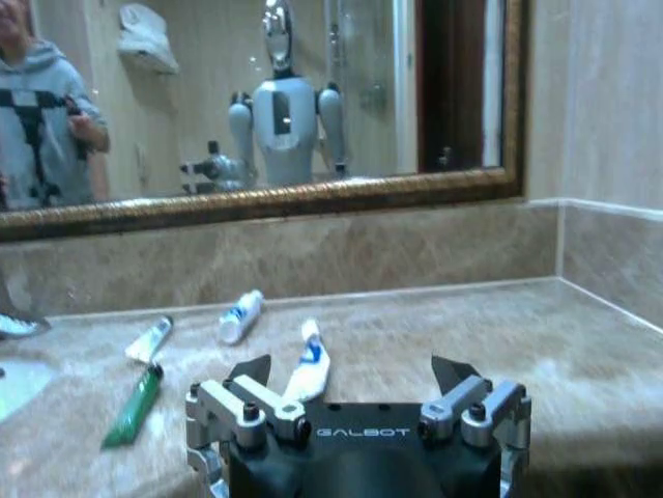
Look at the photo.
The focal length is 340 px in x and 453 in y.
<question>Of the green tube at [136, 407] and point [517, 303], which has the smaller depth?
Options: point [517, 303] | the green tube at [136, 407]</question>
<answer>the green tube at [136, 407]</answer>
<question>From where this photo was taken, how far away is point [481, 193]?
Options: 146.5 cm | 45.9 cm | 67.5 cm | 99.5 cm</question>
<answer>67.5 cm</answer>
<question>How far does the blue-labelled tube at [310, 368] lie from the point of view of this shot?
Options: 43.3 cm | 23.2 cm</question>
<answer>43.3 cm</answer>
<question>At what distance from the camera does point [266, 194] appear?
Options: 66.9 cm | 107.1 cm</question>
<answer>66.9 cm</answer>
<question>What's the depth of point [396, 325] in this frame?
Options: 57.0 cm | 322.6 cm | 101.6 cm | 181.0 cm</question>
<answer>57.0 cm</answer>
